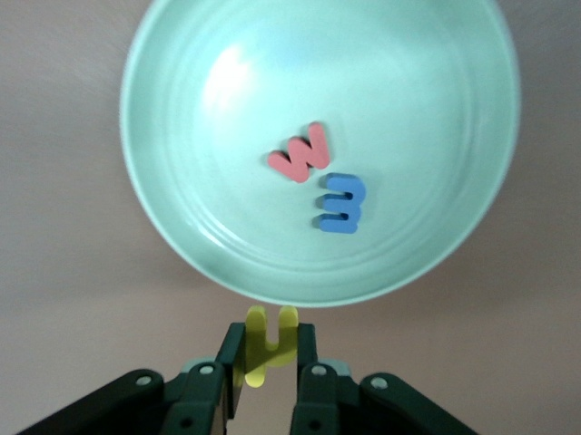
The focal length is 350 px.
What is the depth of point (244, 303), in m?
0.261
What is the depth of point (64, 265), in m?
0.242
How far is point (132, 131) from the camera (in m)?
0.177
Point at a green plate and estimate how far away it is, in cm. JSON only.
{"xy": [408, 82], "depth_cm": 18.6}
